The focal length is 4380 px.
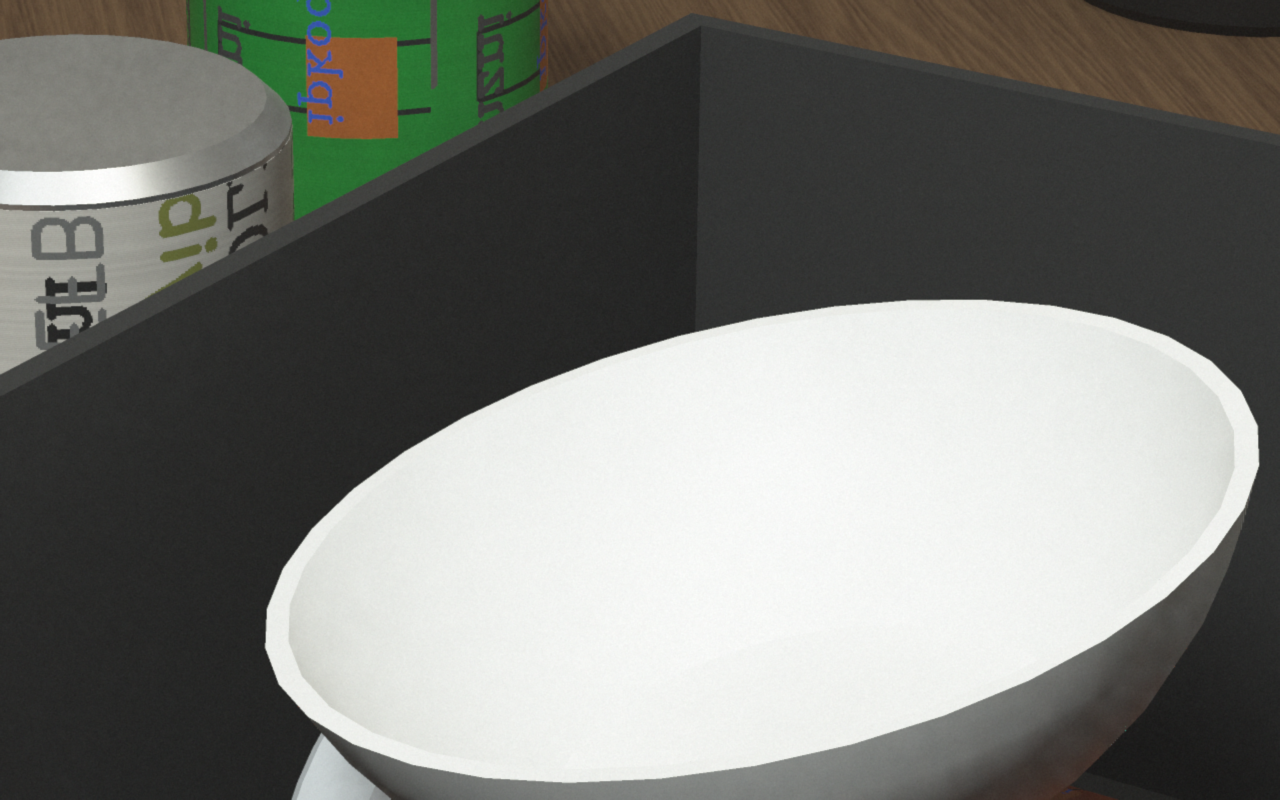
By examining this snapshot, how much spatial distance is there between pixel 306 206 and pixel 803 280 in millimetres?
195

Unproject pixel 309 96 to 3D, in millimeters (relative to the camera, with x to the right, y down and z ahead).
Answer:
(-67, -62, 887)

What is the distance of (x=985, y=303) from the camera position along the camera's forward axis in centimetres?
60.6

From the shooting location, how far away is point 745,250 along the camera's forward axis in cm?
73.3

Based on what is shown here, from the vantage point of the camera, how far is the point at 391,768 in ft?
1.72

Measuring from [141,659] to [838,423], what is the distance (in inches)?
4.11

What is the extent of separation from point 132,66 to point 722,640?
0.591 feet

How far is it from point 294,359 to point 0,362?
75 mm

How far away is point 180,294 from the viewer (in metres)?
0.61

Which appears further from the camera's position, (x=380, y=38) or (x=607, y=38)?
(x=607, y=38)

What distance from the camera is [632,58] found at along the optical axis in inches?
27.80

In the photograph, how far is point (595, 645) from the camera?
60.2 cm

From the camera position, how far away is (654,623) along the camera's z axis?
0.61 meters

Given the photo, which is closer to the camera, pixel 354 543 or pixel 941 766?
pixel 941 766

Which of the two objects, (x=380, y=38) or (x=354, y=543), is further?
(x=380, y=38)

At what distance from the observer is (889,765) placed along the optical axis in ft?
1.66

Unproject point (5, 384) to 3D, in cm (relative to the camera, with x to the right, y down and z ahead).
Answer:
(-8.5, -0.2, 58.3)

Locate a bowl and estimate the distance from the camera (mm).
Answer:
(781,565), 610 mm
